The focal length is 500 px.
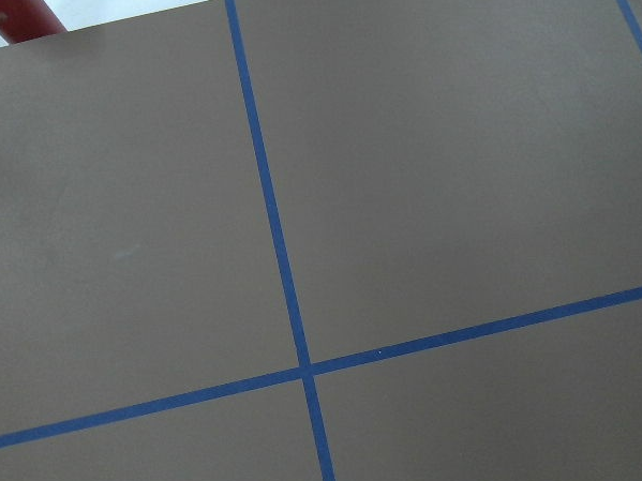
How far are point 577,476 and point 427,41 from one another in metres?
0.43

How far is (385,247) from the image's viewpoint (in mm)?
461

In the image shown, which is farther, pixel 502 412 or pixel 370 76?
pixel 370 76

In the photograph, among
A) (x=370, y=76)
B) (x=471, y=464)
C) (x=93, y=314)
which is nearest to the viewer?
(x=471, y=464)

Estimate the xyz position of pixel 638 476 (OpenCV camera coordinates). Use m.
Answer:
(0.260, 0.194, 0.405)

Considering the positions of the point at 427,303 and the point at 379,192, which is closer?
the point at 427,303

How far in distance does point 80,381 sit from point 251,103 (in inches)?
12.13

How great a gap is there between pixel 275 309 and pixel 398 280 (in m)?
0.11

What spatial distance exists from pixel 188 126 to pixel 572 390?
43.2cm

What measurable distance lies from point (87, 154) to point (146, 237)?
0.11 meters

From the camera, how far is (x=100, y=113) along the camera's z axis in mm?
510

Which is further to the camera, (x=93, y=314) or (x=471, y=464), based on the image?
(x=93, y=314)

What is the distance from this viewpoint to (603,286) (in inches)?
17.46

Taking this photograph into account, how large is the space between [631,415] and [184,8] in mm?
585

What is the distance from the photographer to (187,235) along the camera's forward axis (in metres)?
0.47

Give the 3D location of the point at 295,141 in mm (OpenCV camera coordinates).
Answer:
(-25, -98, 492)

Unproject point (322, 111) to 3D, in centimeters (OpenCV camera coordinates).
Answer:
(0.1, -12.9, 50.0)

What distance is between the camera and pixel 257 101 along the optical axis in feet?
1.66

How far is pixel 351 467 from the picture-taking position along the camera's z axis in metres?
0.42

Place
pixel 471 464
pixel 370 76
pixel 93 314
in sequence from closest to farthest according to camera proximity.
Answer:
pixel 471 464 → pixel 93 314 → pixel 370 76

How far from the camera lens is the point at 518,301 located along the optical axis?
44.3cm

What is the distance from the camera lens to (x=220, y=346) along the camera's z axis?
0.45 meters

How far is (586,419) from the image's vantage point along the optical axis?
417 mm
